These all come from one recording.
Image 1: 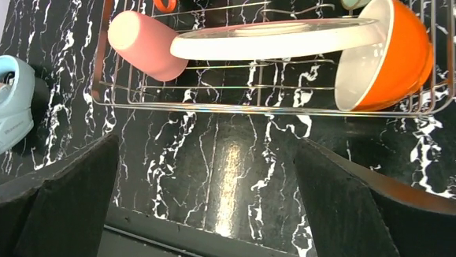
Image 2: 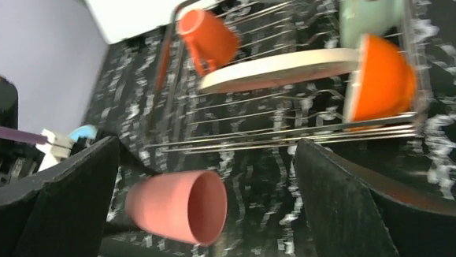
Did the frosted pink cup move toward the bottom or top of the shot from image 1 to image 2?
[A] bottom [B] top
A
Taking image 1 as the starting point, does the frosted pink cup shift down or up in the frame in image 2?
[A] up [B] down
B
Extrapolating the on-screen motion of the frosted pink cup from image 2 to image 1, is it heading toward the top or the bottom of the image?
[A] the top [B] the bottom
A
